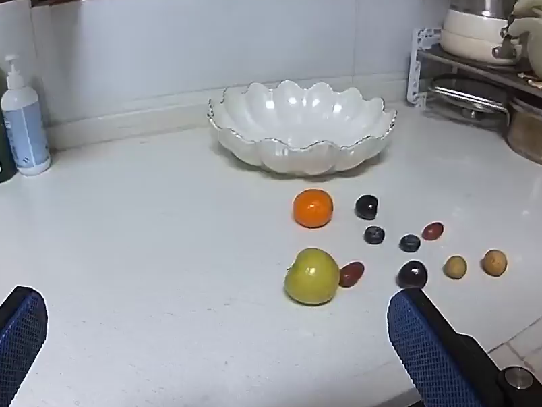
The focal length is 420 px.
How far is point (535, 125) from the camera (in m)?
0.534
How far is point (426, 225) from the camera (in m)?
0.435
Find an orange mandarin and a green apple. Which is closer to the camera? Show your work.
Orange mandarin: pixel (313, 207), depth ≈ 43.8 cm
Green apple: pixel (311, 277), depth ≈ 32.8 cm
Comparison: 32.8 < 43.8
Closer: green apple
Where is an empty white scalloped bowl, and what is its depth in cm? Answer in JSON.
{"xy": [302, 125], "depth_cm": 69.1}
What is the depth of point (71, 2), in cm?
59.6
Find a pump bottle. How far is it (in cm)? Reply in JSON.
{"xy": [24, 125], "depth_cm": 56.3}
